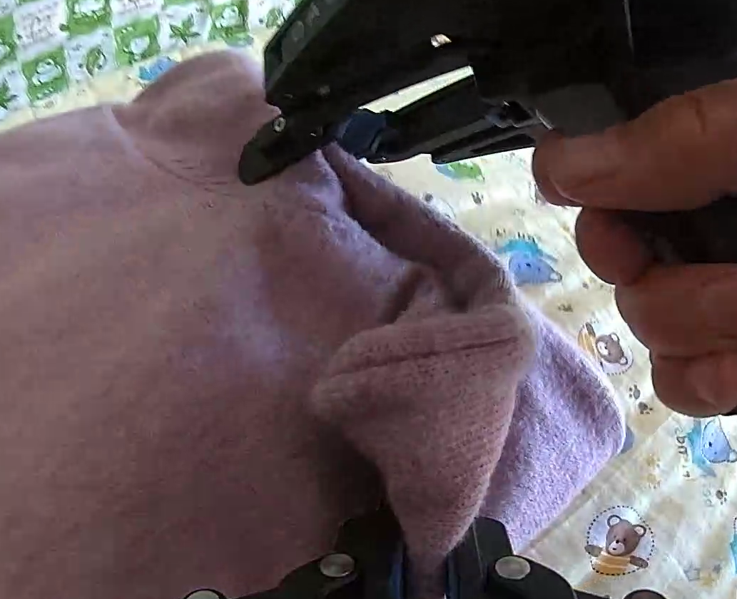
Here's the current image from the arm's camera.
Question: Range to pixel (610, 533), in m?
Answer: around 0.132 m

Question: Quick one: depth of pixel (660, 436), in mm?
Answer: around 161 mm

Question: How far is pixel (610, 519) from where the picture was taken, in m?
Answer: around 0.136 m

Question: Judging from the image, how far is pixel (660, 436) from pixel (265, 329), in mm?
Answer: around 175 mm

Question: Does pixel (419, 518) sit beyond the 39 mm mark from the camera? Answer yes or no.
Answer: yes

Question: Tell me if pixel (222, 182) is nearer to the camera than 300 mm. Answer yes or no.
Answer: yes

